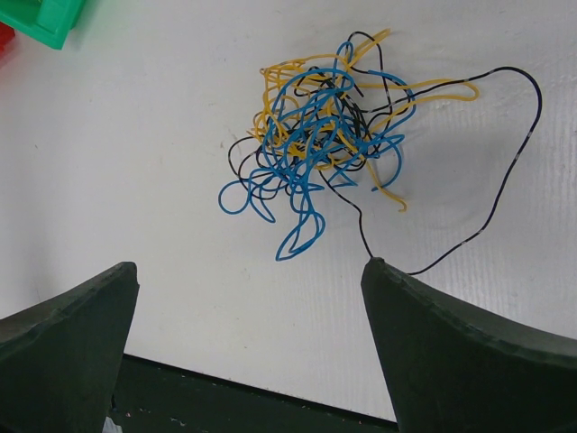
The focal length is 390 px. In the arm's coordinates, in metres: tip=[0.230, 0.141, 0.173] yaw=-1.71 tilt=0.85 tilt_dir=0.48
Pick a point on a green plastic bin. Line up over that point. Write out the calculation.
Green plastic bin: at (43, 18)
Going straight down, the gripper lands at: (375, 203)
Gap right in the picture ≈ -0.313 m
Gap up in the picture ≈ 0.158 m
Picture right, in the arm's axes = (cos(yaw), sin(yaw)) = (cos(-1.71), sin(-1.71)) = (-0.139, -0.990)
Picture up, in the arm's axes = (-sin(yaw), cos(yaw)) = (0.990, -0.139)
Move = gap right × picture right + gap up × picture up = -0.313 × (-0.139, -0.990) + 0.158 × (0.990, -0.139) = (0.200, 0.288) m
Goal = tip + move = (0.230, 0.141) + (0.200, 0.288) = (0.430, 0.429) m
Distance to move = √(0.200² + 0.288²) = 0.351 m
Lined up before moving (within 0.02 m)? 0.351 ≥ 0.02, so no
